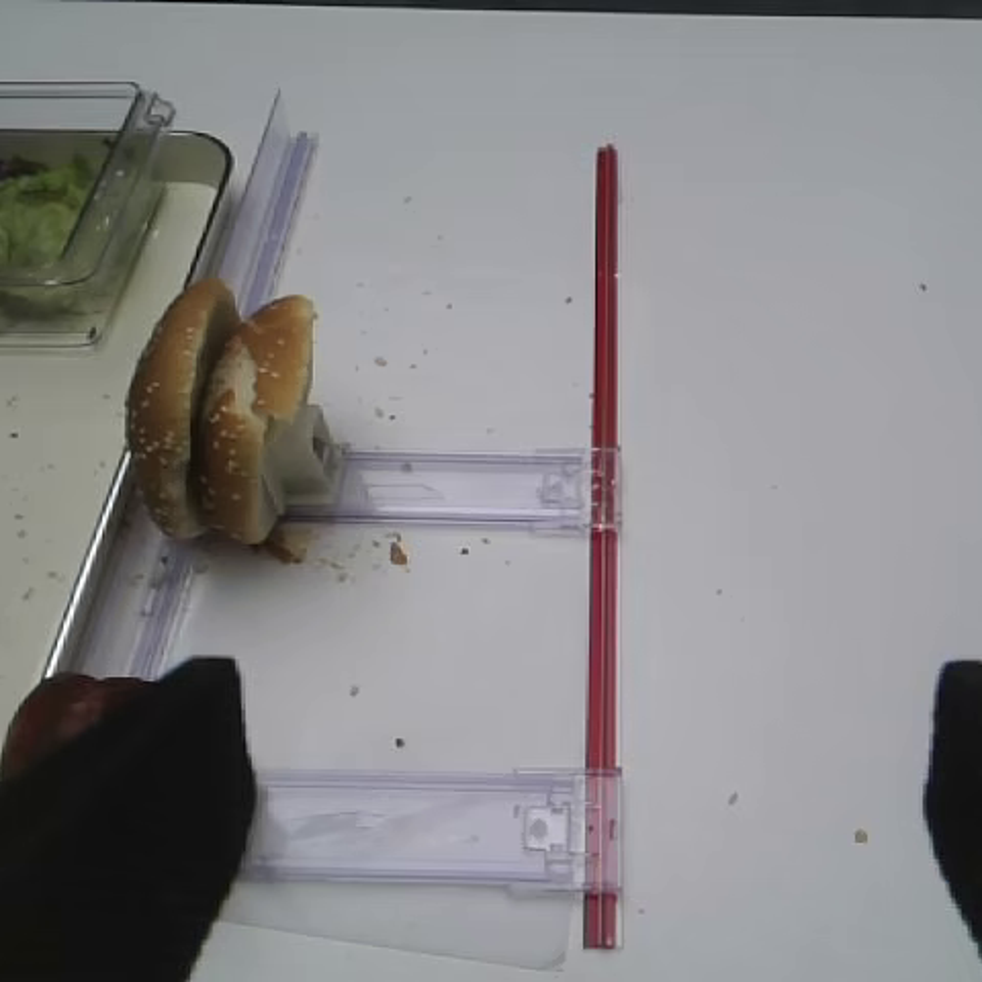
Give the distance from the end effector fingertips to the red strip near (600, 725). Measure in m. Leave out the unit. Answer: 0.240
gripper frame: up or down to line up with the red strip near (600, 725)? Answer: down
